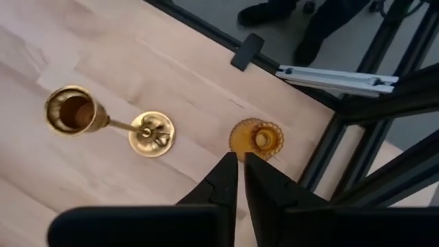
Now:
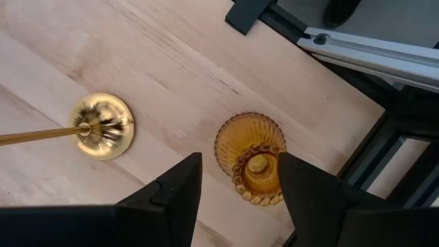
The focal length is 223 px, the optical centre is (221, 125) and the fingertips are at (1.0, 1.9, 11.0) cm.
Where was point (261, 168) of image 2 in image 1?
[265, 142]
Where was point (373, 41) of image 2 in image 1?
[319, 70]
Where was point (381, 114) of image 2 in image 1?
[332, 114]
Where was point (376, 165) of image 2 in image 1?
[333, 144]
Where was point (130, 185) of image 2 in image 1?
[172, 175]
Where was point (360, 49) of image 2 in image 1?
[312, 75]
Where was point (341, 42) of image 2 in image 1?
[301, 72]
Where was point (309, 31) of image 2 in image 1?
[281, 67]
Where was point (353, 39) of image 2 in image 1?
[308, 70]
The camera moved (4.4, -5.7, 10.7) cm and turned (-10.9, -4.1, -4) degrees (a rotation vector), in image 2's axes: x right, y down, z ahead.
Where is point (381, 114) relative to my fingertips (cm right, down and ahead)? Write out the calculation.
In image 1: (332, 114)
Lens distortion: small
Without the rotation = (332, 114) rotated by (10.9, 4.1, 4) degrees = (358, 78)
Disparity in y = 78 − 114 = -36 px
Pixels from centre = 78 − 125 = -47 px
Depth = (focal length × move down − pixels from centre × move ahead) / disparity = (223 × (-5.7) − (-47) × 10.7) / (-36) = (-1271.1 − (-502.9)) / (-36) = -768.2 / (-36) = 21.3 cm
Right of the camera ≈ 15.5 cm
Down from the camera ≈ -1.1 cm
Offset = (right, down, depth) − fingertips = (15.5, -1.1, 21.3) − (1.0, 1.9, 11.0) = (14.5, -3.0, 10.3) cm
Would closing now pinch that exact spot? no
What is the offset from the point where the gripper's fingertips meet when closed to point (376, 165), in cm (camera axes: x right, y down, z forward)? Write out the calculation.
In image 1: (333, 144)
Lens distortion: small
Without the rotation = (333, 144) rotated by (10.9, 4.1, 4) degrees = (353, 110)
Disparity in y = 110 − 165 = -55 px
Pixels from centre = 110 − 125 = -15 px
Depth = (focal length × move down − pixels from centre × move ahead) / disparity = (223 × (-5.7) − (-15) × 10.7) / (-55) = (-1271.1 − (-160.5)) / (-55) = -1110.6 / (-55) = 20.2 cm
Right of the camera ≈ 14.3 cm
Down from the camera ≈ 3.6 cm
Offset = (right, down, depth) − fingertips = (14.3, 3.6, 20.2) − (1.0, 1.9, 11.0) = (13.3, 1.7, 9.2) cm
Would closing now pinch that exact spot? no
